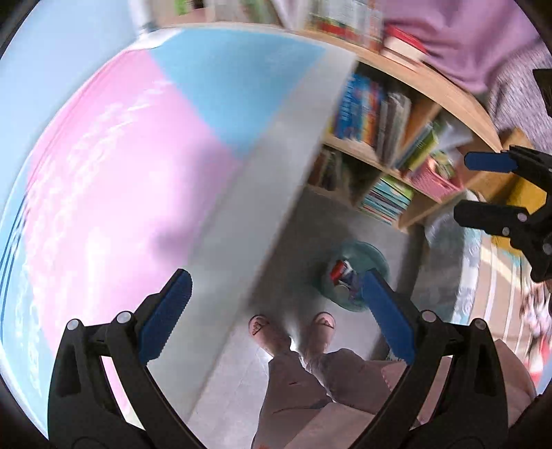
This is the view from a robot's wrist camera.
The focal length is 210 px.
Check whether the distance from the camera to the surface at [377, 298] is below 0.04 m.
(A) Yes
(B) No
B
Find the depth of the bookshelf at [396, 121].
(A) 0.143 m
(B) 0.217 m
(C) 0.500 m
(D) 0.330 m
C
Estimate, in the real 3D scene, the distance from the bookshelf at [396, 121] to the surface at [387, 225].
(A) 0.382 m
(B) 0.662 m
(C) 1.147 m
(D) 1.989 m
B
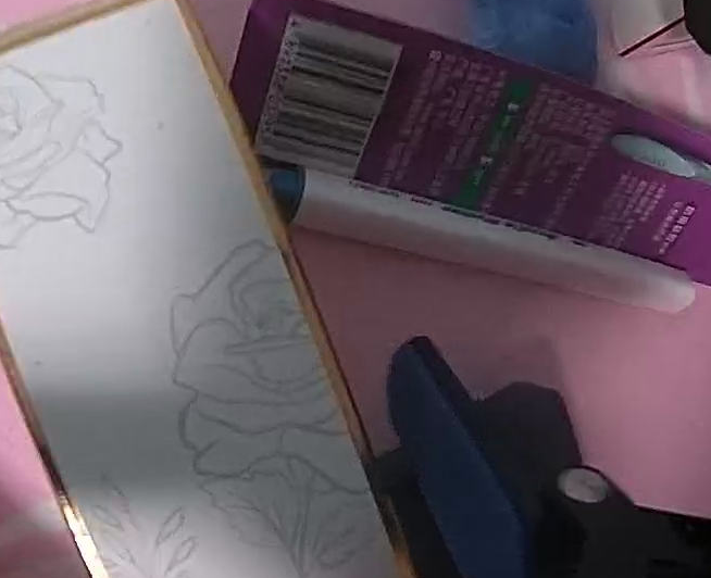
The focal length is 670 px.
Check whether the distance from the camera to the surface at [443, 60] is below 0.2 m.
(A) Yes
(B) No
A
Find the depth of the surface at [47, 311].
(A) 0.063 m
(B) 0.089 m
B
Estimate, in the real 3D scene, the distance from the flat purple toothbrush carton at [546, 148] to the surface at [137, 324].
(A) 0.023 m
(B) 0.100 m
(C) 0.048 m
B
